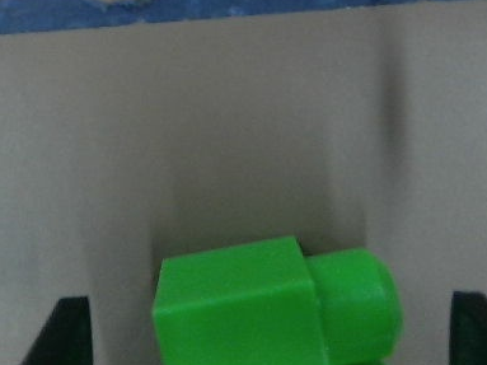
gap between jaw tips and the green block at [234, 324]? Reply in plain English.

approx 0.028 m

